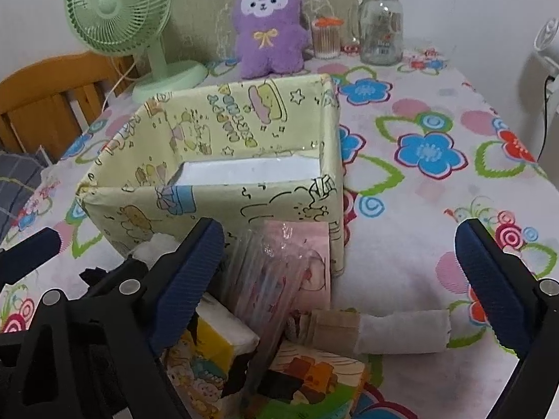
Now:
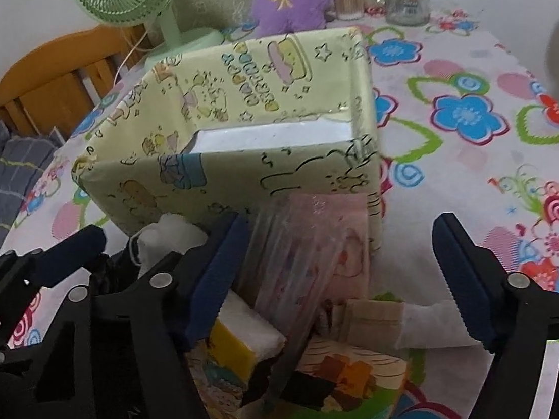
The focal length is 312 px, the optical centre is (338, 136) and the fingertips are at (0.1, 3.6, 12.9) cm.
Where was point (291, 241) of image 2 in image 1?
[264, 259]
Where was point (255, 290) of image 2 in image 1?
[235, 298]
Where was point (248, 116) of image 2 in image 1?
[230, 151]
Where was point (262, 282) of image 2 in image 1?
[241, 292]
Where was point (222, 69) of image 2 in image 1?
[207, 108]
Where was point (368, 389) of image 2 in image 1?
[330, 386]
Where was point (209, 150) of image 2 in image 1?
[198, 182]
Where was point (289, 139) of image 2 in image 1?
[265, 173]
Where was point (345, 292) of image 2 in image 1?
[310, 304]
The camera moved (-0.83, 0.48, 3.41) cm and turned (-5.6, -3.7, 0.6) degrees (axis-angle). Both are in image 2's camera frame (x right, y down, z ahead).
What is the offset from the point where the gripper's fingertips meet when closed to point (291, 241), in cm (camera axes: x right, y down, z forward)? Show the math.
Match in image 1: (264, 259)
Lens distortion: too large to triangulate
Depth by eye ≈ 14.4 cm
Right of the camera ≈ -2.3 cm
Down from the camera ≈ 5.1 cm
Offset = (right, down, depth) - fingertips = (-2.3, 5.1, 14.4) - (0.1, 3.6, 12.9) = (-2.4, 1.5, 1.5) cm
Between the fingers? maybe
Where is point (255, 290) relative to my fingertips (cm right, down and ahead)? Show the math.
Match in image 1: (235, 298)
Lens distortion: too large to triangulate
Depth by eye ≈ 13.1 cm
Right of the camera ≈ -3.9 cm
Down from the camera ≈ 7.3 cm
Offset = (right, down, depth) - fingertips = (-3.9, 7.3, 13.1) - (0.1, 3.6, 12.9) = (-4.0, 3.7, 0.2) cm
Between the fingers? no
